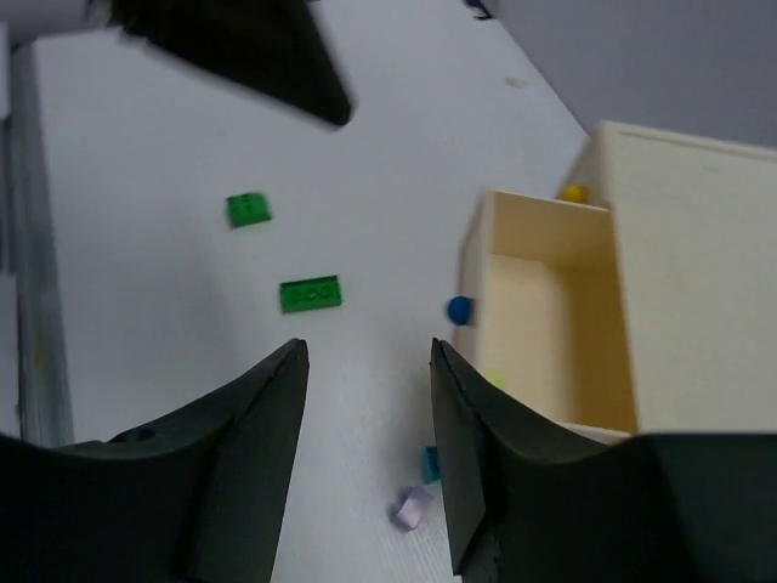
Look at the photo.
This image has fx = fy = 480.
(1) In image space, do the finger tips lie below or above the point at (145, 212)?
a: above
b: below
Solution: b
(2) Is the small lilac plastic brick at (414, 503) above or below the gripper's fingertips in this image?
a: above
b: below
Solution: b
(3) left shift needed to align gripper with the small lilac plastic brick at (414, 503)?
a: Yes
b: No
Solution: b
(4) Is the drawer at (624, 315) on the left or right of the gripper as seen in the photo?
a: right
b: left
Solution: a
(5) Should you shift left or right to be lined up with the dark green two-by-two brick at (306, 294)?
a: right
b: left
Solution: b
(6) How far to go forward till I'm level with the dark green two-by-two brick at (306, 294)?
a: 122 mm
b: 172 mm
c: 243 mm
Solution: c
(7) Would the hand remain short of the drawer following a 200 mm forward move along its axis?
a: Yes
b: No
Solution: b
